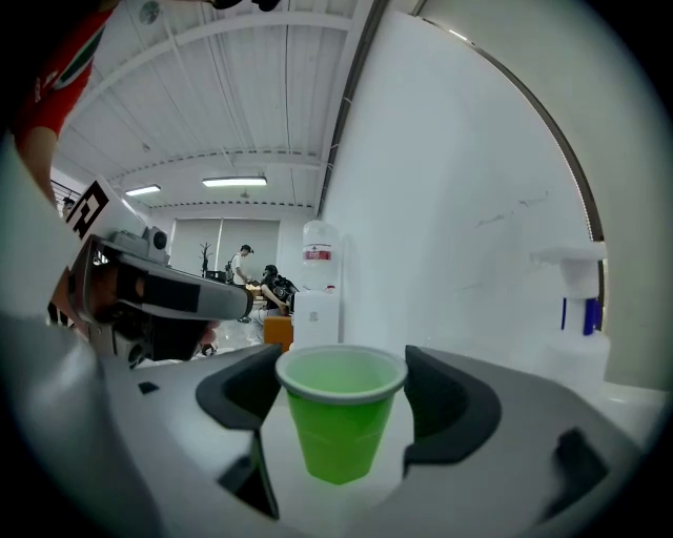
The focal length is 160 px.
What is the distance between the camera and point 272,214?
13.174ft

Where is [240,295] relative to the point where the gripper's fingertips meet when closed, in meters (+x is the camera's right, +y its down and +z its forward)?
(-0.067, -0.034, 0.002)

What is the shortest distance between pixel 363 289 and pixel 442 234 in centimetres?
50.1

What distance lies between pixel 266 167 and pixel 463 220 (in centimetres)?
331.1

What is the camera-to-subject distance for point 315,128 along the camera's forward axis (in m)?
1.73

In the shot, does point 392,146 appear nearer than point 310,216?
Yes

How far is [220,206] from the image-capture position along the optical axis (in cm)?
373.5

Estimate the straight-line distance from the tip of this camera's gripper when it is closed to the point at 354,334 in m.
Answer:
0.76

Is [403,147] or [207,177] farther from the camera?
[207,177]

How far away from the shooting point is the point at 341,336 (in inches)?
41.76

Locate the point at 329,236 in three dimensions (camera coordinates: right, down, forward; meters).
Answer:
(-0.059, -0.233, 1.089)

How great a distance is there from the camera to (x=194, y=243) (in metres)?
3.60

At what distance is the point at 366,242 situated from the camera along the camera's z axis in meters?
0.75

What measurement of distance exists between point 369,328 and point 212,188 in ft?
14.63

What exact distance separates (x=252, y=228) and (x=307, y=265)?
12.237 ft

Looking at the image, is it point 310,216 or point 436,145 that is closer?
point 436,145

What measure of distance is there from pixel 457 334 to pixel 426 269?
15.7 cm

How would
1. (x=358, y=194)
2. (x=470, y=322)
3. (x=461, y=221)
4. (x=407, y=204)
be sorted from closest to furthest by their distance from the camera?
(x=470, y=322) → (x=461, y=221) → (x=407, y=204) → (x=358, y=194)

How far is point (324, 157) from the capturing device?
2.06 metres

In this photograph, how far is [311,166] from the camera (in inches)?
90.13

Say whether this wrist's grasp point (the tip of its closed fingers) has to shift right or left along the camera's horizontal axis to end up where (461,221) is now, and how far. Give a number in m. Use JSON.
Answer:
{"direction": "right", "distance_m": 0.231}

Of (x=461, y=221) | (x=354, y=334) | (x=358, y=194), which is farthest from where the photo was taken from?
(x=358, y=194)

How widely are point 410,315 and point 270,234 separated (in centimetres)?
431.1

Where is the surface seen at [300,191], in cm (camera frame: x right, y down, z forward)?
(-88.8, -184.7, 344.4)

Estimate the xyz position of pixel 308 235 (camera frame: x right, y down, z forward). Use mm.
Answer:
(-208, -243, 1092)

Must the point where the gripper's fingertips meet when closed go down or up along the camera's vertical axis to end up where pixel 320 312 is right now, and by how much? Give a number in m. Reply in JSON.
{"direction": "down", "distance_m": 0.217}

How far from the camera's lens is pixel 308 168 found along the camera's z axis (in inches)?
92.05
